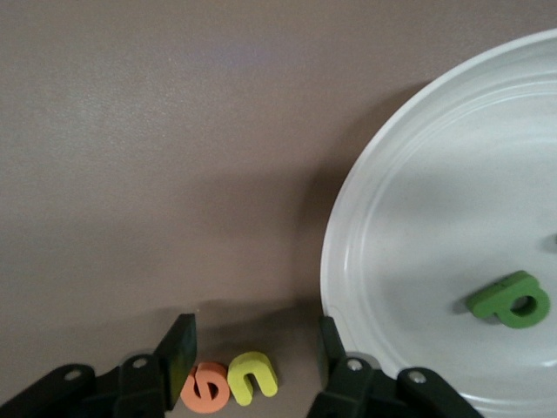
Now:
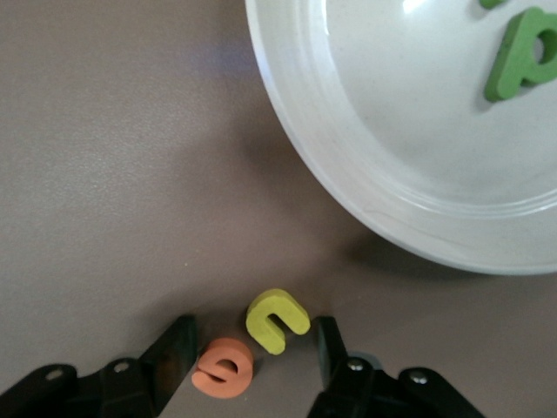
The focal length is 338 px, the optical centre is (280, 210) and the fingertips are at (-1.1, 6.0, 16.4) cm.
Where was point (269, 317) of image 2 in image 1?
[248, 375]
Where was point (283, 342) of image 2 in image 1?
[250, 398]
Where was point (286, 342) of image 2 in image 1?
[253, 399]
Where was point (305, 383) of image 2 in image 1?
out of view
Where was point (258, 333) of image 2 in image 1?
[235, 385]
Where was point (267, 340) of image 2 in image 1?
[239, 393]
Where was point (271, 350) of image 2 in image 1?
[240, 401]
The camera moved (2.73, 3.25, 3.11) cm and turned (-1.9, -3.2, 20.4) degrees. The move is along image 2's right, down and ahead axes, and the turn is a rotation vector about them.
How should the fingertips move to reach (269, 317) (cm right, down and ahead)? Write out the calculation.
Match in image 1: (248, 375)
Lens distortion: small
Without the rotation = (248, 375) rotated by (1.9, 3.2, -20.4) degrees = (324, 359)
Disparity in x = 324 − 269 = 55 px
Pixels from centre = 324 − 280 = 44 px
Depth = (focal length × move right − pixels from centre × move ahead) / disparity = (338 × 2.73 − 44 × 3.11) / 55 = (922.74 − 136.84) / 55 = 785.9 / 55 = 14.3 cm
Right of the camera = (x − centre x) × depth / focal length = (269 − 280) × 14.3 / 338 = -0.5 cm
Down from the camera = (y − centre y) × depth / focal length = (317 − 210) × 14.3 / 338 = 4.5 cm
From the fingertips = (right, down, depth) − fingertips = (-0.5, 4.5, 14.3) − (-1.1, 6.0, 16.4) = (0.6, -1.5, -2.1) cm
If I closed now, would that point be between the fingertips? maybe
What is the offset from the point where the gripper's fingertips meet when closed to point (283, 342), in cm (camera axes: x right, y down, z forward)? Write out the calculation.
Match in image 1: (250, 398)
Lens distortion: small
Without the rotation = (250, 398) rotated by (1.9, 3.2, -20.4) degrees = (333, 380)
Disparity in x = 333 − 283 = 50 px
Pixels from centre = 333 − 280 = 53 px
Depth = (focal length × move right − pixels from centre × move ahead) / disparity = (338 × 2.73 − 53 × 3.11) / 50 = (922.74 − 164.83) / 50 = 757.91 / 50 = 15.2 cm
Right of the camera = (x − centre x) × depth / focal length = (283 − 280) × 15.2 / 338 = 0.1 cm
Down from the camera = (y − centre y) × depth / focal length = (342 − 210) × 15.2 / 338 = 5.9 cm
From the fingertips = (right, down, depth) − fingertips = (0.1, 5.9, 15.2) − (-1.1, 6.0, 16.4) = (1.2, -0.1, -1.2) cm
If I closed now, would that point be between the fingertips? yes
